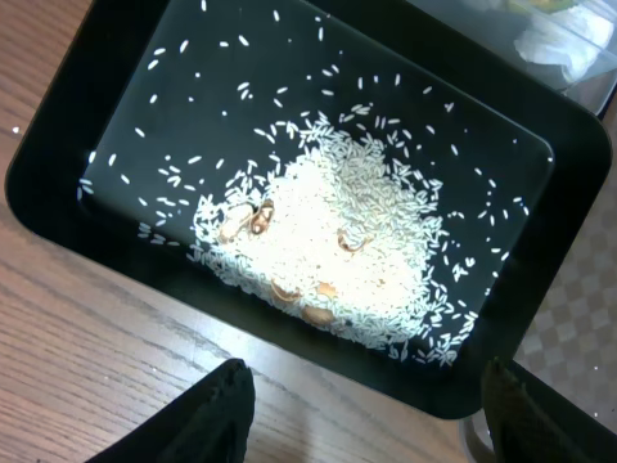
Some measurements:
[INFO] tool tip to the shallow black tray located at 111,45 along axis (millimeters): 165
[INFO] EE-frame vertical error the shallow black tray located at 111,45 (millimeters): 65 up
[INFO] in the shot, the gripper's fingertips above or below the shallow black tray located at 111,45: below
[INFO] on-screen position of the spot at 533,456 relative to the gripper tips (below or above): below
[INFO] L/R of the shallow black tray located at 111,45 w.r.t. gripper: left
